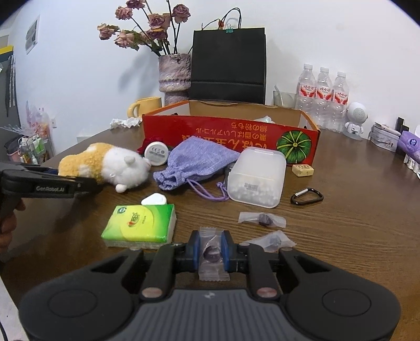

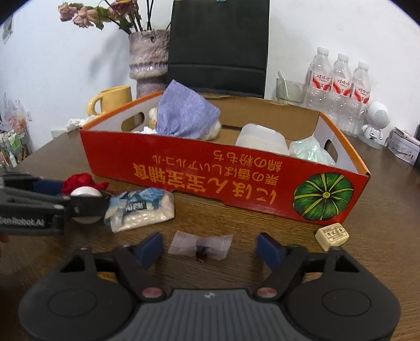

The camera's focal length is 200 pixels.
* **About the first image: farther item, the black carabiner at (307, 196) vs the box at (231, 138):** The box
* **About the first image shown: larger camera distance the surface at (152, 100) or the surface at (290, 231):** The surface at (152, 100)
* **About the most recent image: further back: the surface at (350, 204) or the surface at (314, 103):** The surface at (314, 103)
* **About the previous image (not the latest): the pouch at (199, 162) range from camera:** 26.3 cm
